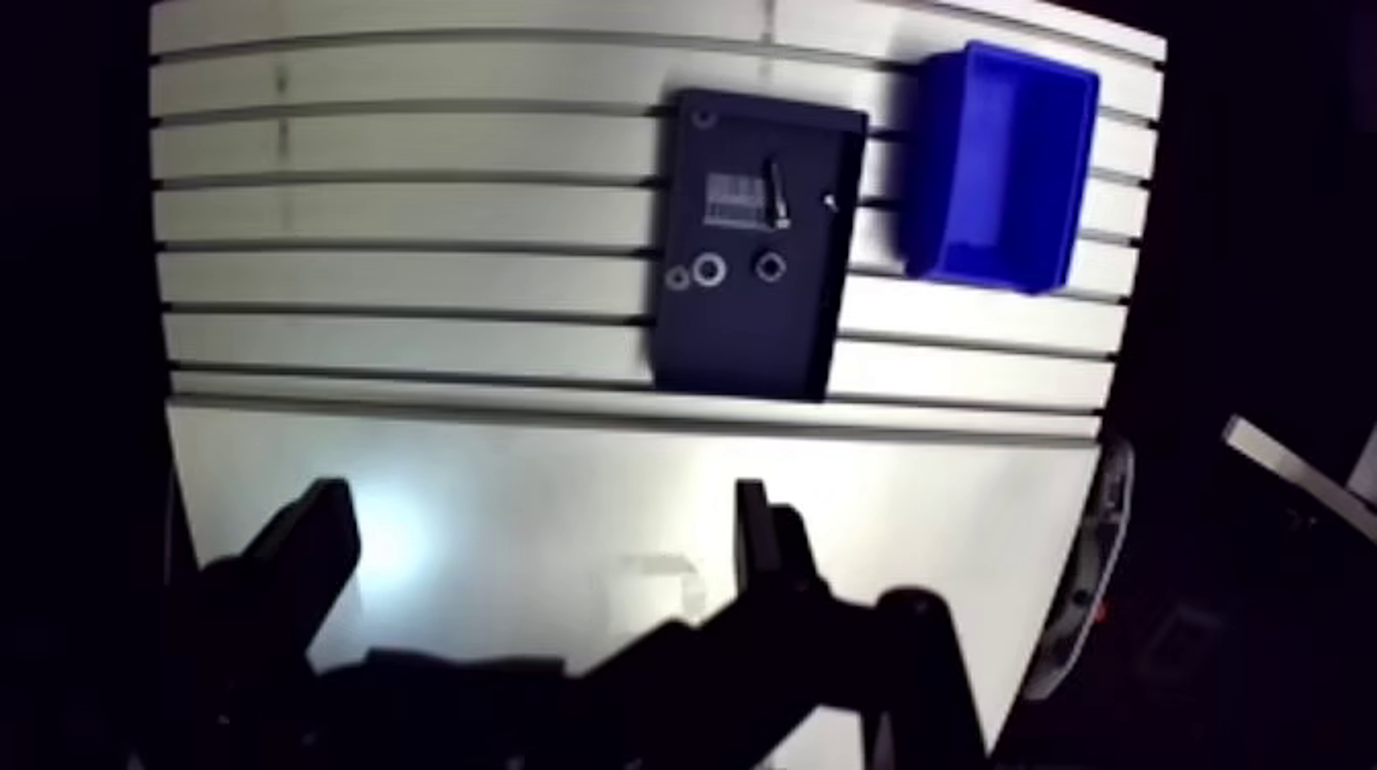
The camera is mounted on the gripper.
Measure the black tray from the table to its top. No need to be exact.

Roughly 0.03 metres.

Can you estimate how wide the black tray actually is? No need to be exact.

Roughly 0.12 metres.

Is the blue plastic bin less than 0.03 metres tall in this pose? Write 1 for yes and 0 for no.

0

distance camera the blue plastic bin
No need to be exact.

Roughly 0.53 metres.

